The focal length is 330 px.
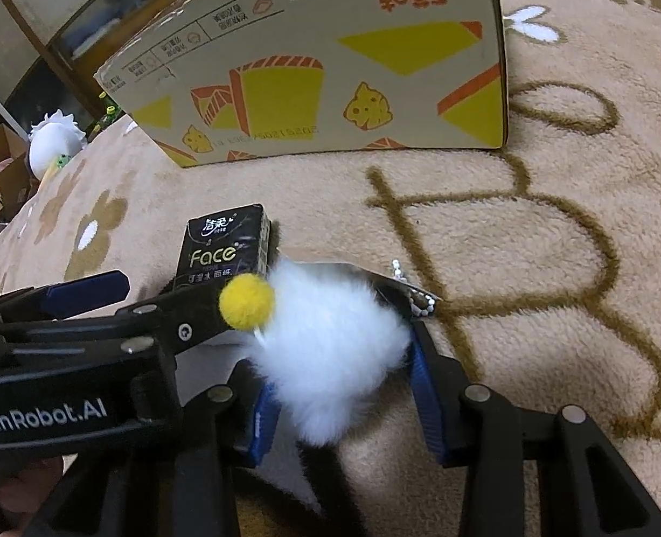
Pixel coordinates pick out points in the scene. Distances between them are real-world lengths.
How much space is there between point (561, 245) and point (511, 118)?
77mm

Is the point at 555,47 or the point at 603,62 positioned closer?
the point at 603,62

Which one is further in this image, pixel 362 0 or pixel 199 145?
pixel 199 145

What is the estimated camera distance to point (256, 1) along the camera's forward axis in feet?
0.317

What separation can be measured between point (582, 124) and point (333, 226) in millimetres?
138

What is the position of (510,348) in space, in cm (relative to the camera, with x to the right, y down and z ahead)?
(6.4, 3.0, 10.4)

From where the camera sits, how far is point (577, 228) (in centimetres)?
10.5

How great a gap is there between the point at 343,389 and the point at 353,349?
0.011 m

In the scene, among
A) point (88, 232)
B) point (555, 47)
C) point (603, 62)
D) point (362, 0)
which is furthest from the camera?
point (88, 232)

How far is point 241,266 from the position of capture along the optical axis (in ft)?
0.464

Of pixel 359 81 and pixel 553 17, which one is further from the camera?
pixel 553 17

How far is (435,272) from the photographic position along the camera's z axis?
12.8 centimetres

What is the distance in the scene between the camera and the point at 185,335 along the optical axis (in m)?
0.090

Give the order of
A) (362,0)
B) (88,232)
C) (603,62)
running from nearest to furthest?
1. (362,0)
2. (603,62)
3. (88,232)

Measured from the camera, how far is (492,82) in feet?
0.346

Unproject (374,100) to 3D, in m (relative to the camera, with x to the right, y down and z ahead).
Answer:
(0.019, -0.075, 0.135)

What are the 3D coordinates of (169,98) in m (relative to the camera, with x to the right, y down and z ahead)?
(-0.100, -0.100, 0.166)

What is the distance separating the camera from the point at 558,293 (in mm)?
102

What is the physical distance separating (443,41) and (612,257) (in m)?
0.106

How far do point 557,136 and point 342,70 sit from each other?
0.354 feet

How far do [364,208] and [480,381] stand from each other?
0.091m

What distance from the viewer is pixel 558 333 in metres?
0.098

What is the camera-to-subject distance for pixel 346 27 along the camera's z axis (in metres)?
0.102
